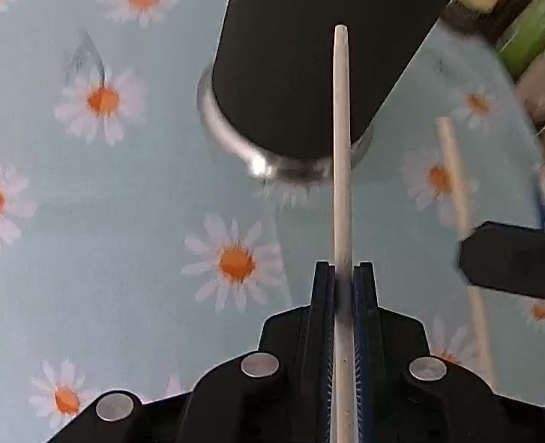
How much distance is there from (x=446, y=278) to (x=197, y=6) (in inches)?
10.64

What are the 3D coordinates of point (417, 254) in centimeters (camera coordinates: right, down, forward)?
(8.9, 2.2, 27.9)

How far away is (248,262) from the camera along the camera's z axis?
9.99 inches

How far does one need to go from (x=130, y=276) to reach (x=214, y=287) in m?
0.045

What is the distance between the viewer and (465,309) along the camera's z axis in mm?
268

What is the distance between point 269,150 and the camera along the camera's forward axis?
10.68 inches

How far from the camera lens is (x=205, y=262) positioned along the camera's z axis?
0.815ft

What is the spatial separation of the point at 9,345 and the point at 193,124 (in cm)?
17.1

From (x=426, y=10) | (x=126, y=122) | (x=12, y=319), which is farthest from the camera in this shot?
(x=126, y=122)

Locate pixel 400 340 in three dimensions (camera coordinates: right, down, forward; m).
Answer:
(0.026, 0.025, 0.091)

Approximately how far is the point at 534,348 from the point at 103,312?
263 mm

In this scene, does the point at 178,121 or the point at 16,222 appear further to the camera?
the point at 178,121

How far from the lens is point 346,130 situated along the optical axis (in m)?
0.137

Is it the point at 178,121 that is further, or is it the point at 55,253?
the point at 178,121

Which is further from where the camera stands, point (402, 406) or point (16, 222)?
point (16, 222)

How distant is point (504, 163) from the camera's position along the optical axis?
0.330 meters

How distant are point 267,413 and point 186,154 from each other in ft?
0.705

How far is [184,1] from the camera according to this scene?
0.331 m

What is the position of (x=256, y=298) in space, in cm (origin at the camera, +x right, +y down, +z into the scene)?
(-0.9, 4.1, 24.6)

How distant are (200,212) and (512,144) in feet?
0.845

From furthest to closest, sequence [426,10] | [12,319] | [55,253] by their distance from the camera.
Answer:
1. [55,253]
2. [12,319]
3. [426,10]

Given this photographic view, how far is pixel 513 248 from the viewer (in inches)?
5.08

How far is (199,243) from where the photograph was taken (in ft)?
0.827
